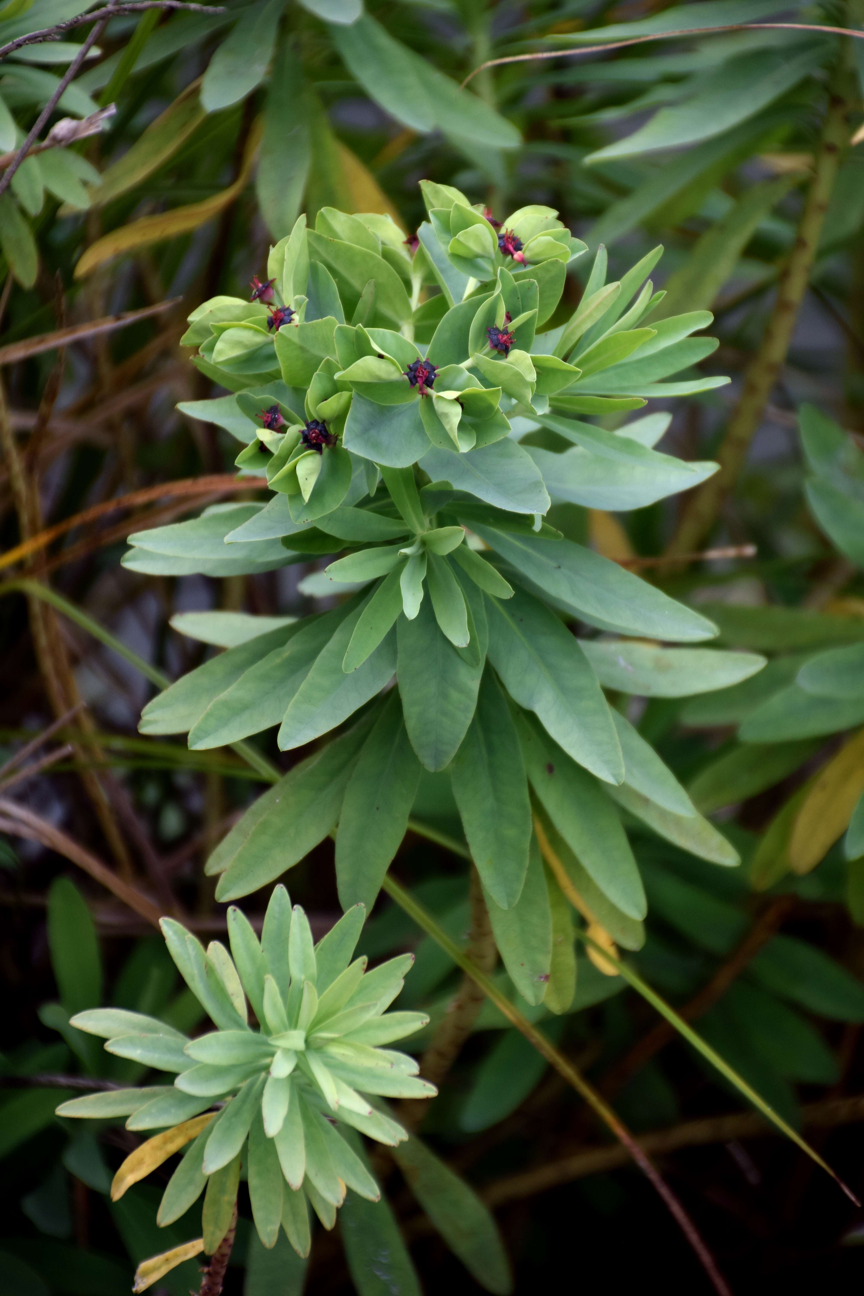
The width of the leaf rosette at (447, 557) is 7 inches.
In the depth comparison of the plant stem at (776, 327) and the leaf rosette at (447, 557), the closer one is the leaf rosette.
